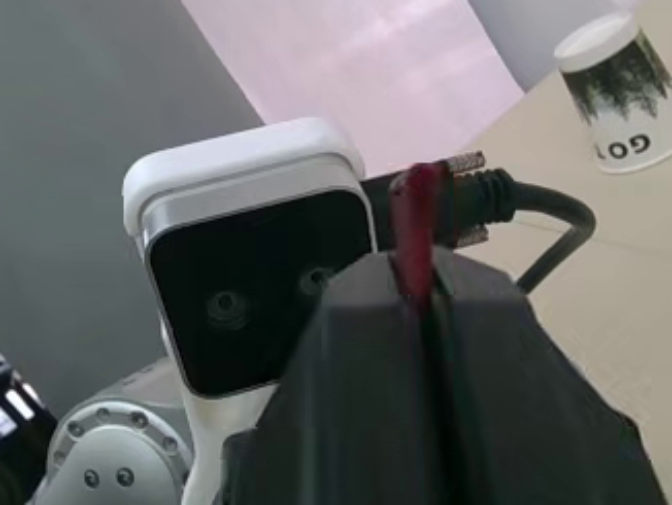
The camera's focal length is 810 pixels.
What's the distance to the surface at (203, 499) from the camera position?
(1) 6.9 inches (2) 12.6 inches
1
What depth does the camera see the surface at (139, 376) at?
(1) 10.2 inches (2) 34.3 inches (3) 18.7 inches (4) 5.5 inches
1
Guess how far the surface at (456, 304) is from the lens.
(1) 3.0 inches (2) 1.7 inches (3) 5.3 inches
1
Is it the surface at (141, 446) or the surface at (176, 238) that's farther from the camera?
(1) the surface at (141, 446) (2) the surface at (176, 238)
1
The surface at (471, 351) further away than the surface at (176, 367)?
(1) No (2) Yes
1
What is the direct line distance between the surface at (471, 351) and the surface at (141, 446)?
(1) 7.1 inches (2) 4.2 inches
1
